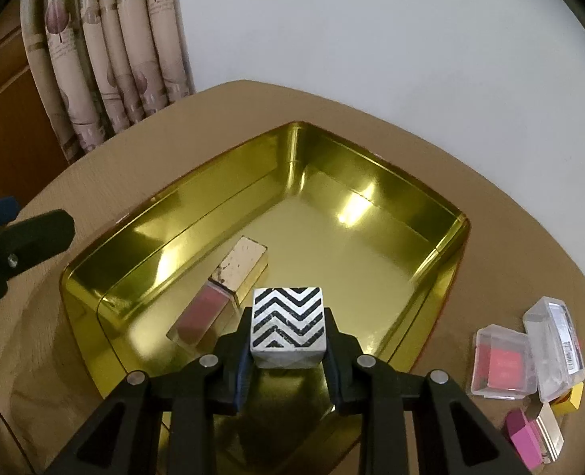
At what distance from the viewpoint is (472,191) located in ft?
0.770

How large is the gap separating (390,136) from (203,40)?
568 mm

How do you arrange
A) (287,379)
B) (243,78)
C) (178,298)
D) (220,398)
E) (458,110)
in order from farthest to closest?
(243,78) > (458,110) > (178,298) > (287,379) > (220,398)

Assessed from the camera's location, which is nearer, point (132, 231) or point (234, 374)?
point (234, 374)

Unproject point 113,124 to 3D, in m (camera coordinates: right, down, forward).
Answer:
(-0.550, -0.355, 0.552)

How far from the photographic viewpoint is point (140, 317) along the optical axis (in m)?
0.147

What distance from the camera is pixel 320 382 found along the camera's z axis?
127mm

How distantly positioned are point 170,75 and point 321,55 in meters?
0.525

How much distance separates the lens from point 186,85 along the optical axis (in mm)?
625

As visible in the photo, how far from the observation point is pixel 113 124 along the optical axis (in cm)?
55.2

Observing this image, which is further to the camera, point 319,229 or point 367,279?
point 319,229

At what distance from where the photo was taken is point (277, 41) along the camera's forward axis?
1.160 ft

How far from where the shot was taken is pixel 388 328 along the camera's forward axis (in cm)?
14.6

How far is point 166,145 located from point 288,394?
32.0 cm

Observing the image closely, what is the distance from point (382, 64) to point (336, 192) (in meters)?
0.234

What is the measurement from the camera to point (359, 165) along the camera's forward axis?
0.185 metres

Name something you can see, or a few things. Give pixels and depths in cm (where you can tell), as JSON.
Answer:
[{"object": "pink-and-gold tube", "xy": [534, 432]}, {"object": "yellow block", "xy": [570, 398]}, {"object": "red-pink pan", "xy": [502, 366]}, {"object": "gold cap", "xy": [240, 263], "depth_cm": 14.8}, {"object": "clear lidded box", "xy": [556, 344]}, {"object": "shiny gold tin tray", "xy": [163, 228], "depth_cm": 16.8}]

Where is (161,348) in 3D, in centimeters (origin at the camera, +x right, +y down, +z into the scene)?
(-8.7, 7.3, 13.5)
